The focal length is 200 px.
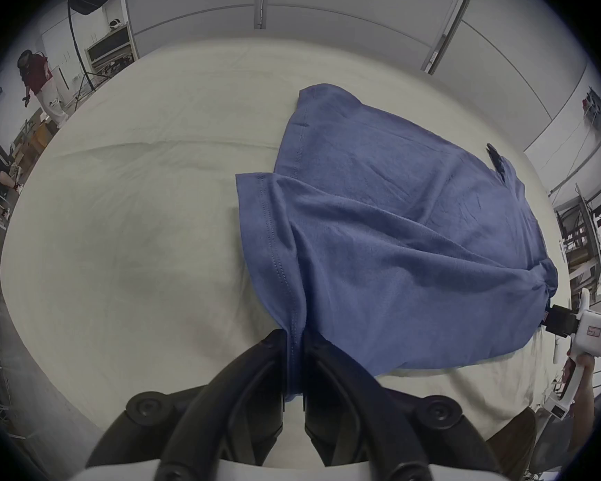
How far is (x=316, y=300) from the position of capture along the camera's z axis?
119 mm

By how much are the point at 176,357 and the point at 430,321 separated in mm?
213

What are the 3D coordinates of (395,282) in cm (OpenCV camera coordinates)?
(7.5, 3.3, 14.2)

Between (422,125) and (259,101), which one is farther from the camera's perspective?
(422,125)

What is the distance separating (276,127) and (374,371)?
244 mm

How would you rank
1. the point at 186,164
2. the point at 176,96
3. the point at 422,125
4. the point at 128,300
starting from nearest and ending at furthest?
1. the point at 128,300
2. the point at 186,164
3. the point at 176,96
4. the point at 422,125

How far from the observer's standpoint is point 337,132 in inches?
7.56

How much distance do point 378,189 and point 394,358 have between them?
15.1 cm

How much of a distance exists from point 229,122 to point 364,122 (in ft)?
0.519

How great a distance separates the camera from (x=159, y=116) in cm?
18.0

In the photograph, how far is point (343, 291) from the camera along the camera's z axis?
0.133m

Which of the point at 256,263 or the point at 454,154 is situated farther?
the point at 454,154

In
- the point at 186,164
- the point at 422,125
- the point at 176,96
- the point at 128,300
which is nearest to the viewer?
the point at 128,300

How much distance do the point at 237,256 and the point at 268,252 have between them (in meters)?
0.028

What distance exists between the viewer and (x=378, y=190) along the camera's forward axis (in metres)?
0.175

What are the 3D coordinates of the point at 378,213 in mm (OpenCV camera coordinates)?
(64, -22, 152)

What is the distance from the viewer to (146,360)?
0.101 meters

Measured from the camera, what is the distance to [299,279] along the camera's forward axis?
12.1 cm

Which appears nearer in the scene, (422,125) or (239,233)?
(239,233)

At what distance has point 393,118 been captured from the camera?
0.742 ft

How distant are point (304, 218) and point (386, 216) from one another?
6.9 centimetres

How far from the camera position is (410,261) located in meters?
0.145

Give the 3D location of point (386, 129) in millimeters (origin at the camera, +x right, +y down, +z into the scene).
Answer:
(112, -145, 213)
